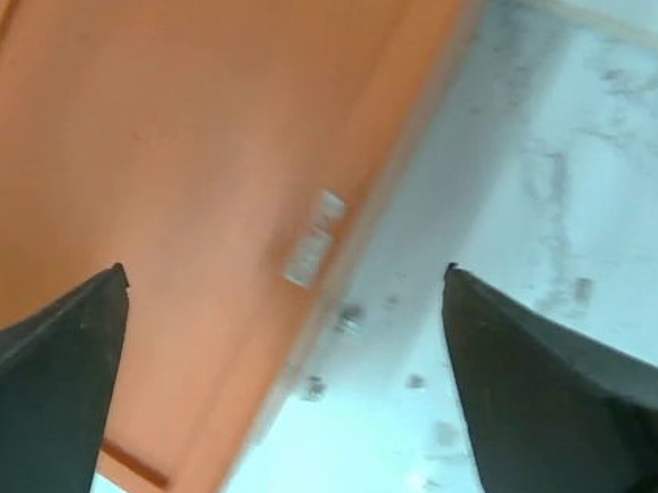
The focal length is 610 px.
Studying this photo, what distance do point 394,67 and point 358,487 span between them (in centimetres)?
25.3

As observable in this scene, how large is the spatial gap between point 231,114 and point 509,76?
182 mm

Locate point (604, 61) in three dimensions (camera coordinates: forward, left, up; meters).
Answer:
(0.315, -0.142, 0.096)

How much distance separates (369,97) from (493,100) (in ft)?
0.52

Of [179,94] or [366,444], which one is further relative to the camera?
[366,444]

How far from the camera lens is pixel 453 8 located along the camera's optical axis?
0.19 metres

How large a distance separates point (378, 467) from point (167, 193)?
218 mm

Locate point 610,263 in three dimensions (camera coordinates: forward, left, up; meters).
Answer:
(0.323, -0.145, -0.008)

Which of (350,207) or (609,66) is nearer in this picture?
(350,207)

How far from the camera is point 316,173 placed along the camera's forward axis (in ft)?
0.65

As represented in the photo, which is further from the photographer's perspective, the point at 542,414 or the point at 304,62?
the point at 304,62

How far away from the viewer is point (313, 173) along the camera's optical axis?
199 mm

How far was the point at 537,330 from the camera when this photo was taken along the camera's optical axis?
0.11 m

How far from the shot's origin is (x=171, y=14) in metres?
0.20

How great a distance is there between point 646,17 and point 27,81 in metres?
0.26

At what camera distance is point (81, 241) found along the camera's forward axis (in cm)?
21.5

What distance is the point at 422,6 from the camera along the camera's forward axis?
0.19 m

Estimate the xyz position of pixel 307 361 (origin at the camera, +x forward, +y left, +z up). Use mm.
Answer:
(354, 13, -65)

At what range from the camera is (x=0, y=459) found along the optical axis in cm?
8.5

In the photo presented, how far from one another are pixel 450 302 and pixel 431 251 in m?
0.19

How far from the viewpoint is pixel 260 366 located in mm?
203

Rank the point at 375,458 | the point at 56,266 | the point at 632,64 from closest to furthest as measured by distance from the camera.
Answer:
the point at 56,266 → the point at 632,64 → the point at 375,458

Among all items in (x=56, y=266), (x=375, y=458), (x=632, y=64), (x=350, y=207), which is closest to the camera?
(x=350, y=207)
